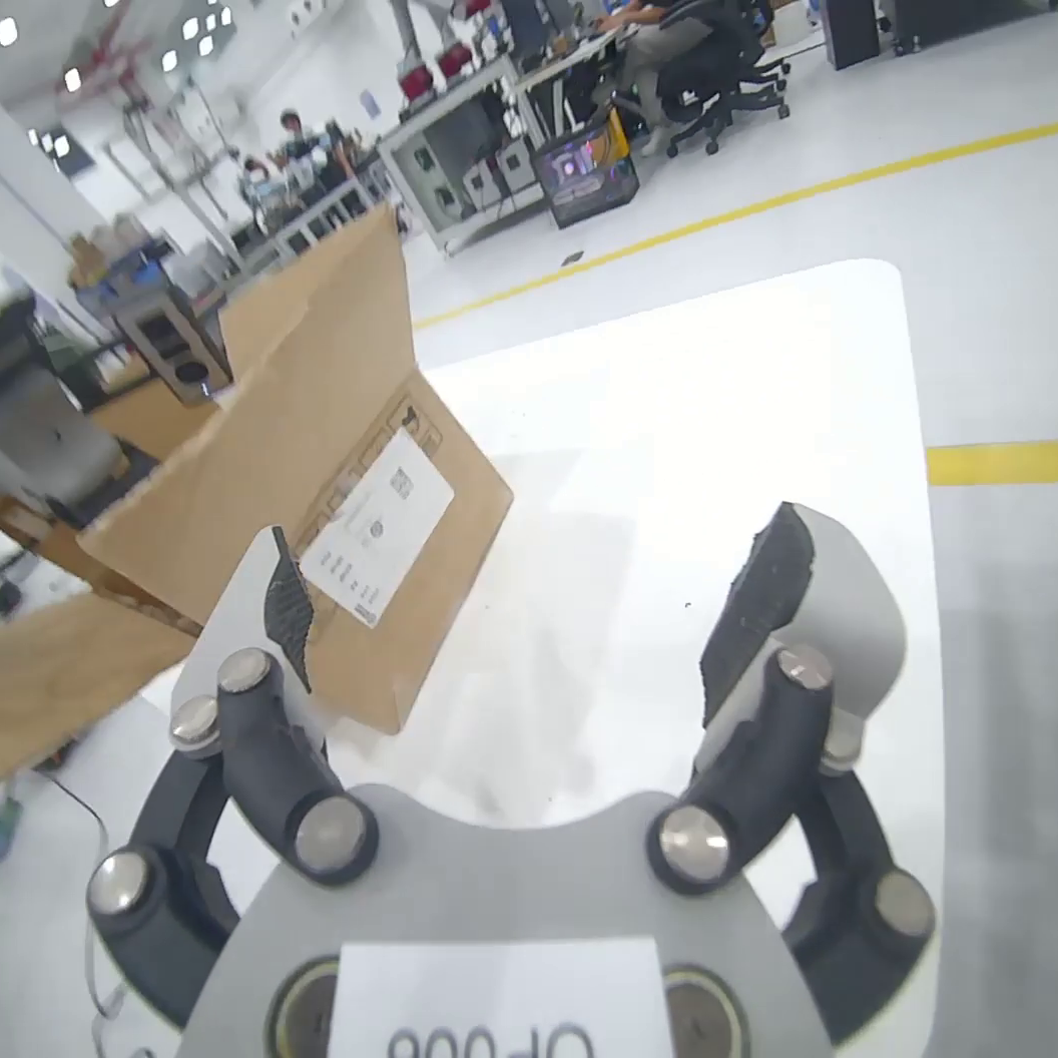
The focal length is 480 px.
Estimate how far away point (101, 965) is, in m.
1.097
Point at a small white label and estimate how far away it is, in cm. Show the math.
Position in the image: (384, 532)
Opposite edges: (332, 599), (434, 464)
Apparent span = √((434 - 332)² + (599 - 464)²) = 169 px
Actual span ≈ 12.7 cm
Depth = focal length · actual span / apparent span = 480 · 12.7 / 169 = 36.1 cm
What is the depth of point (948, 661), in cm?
68.3
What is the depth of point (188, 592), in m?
0.229
